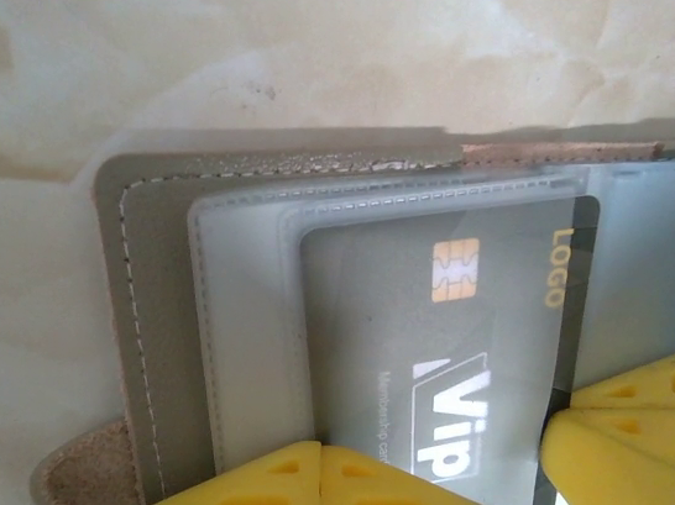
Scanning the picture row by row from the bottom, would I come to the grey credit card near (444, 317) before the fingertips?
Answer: No
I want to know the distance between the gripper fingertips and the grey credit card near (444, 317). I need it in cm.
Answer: Roughly 3.7 centimeters
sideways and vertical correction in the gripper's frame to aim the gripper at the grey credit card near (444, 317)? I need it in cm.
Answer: Right by 2.2 centimeters and up by 2.9 centimeters
